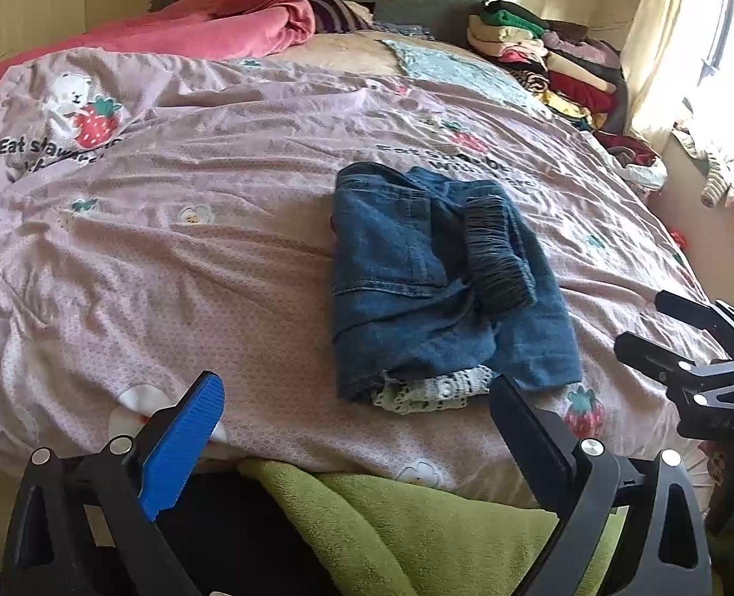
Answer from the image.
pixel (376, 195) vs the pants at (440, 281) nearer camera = The pants at (440, 281)
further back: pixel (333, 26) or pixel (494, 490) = Pixel (333, 26)
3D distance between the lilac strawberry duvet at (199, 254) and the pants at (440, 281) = 17.2 cm
